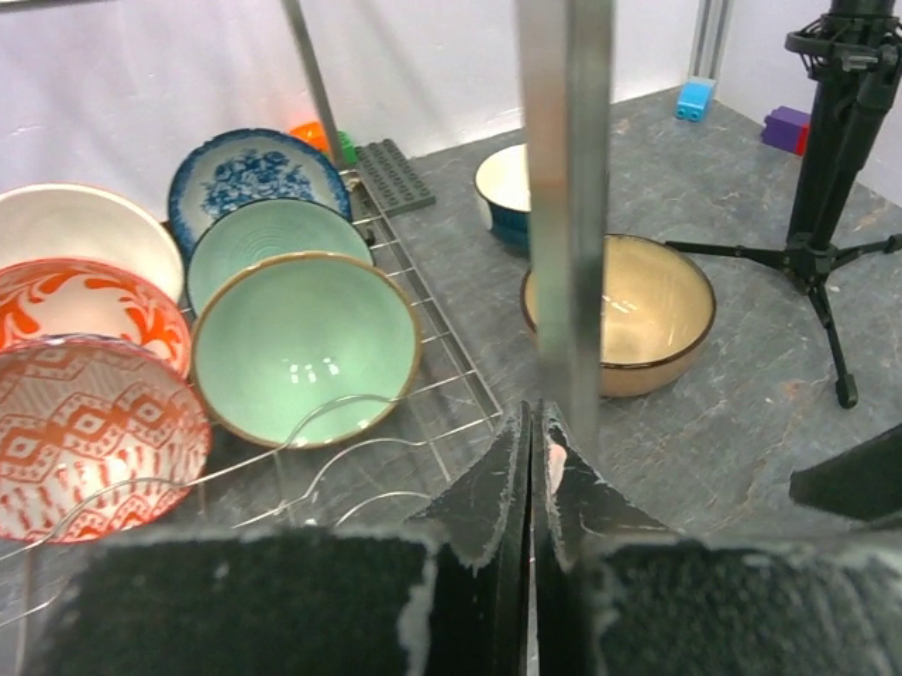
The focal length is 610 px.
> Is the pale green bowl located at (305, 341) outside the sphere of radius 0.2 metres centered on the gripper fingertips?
Yes.
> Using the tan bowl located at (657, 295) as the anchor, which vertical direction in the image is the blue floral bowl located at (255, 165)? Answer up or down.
Up.
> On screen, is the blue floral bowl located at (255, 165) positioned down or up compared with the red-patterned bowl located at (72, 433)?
Up.
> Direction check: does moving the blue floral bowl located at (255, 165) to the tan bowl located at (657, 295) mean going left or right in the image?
Right.
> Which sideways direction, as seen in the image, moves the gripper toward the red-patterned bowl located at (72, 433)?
Left.
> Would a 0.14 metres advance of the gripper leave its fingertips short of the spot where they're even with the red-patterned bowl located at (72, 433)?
No.
